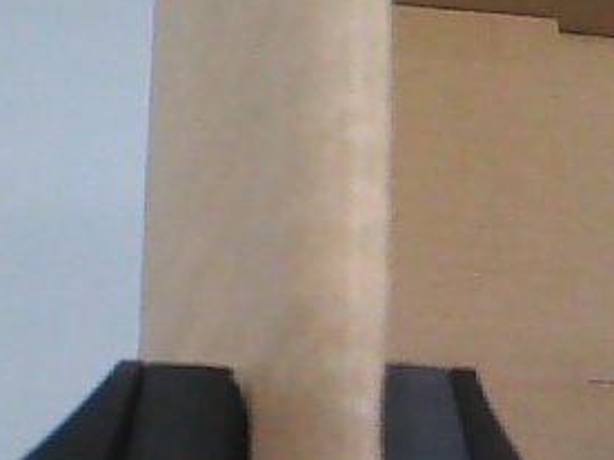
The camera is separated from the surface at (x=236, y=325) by 11.5 centimeters.
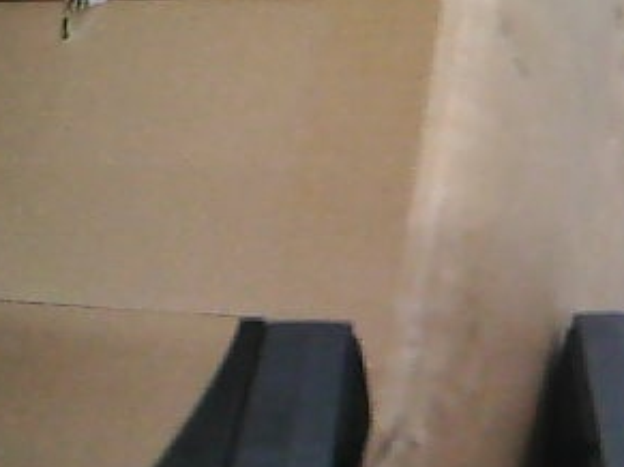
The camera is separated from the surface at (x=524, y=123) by 10.6 centimeters.
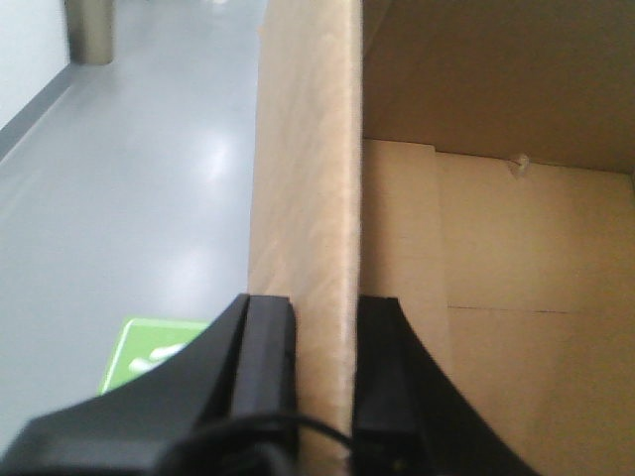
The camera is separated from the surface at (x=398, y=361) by 9.1 centimeters.
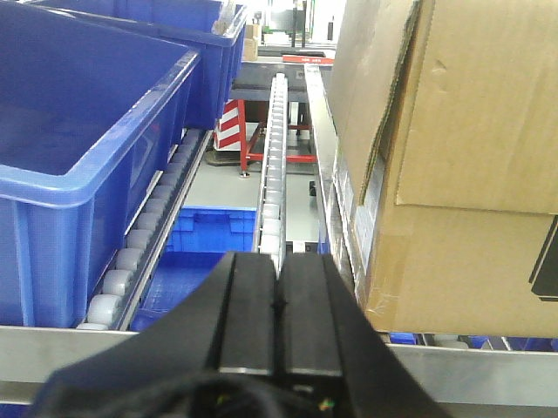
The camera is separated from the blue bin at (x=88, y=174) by 29.9 centimeters.
